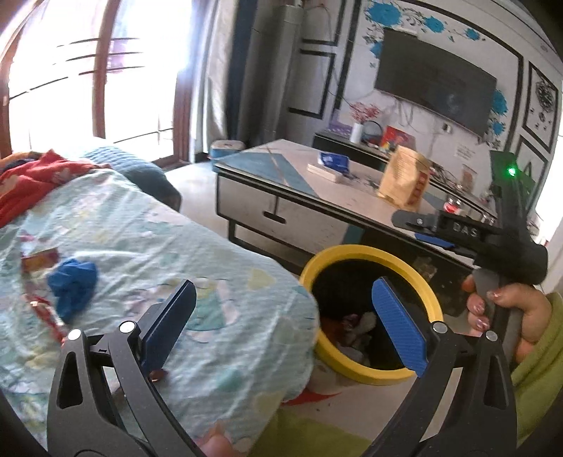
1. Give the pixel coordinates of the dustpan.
I can't spot any dustpan.
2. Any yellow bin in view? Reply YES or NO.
YES
